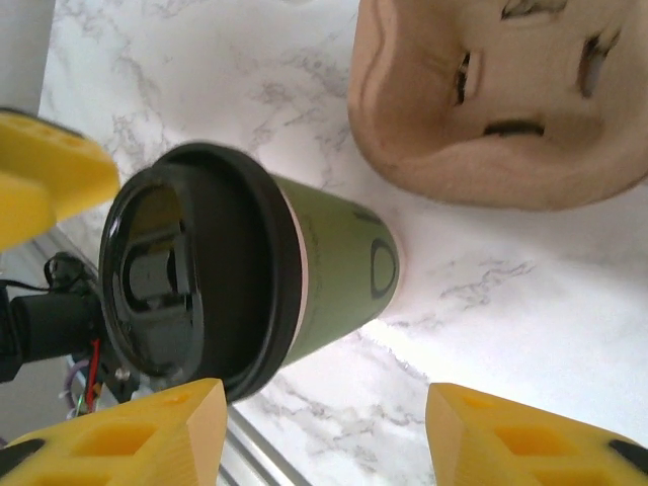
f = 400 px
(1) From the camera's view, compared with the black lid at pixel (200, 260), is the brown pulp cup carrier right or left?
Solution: Right.
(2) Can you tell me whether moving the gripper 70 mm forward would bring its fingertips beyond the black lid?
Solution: Yes.
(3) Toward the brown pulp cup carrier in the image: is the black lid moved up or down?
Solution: Up.
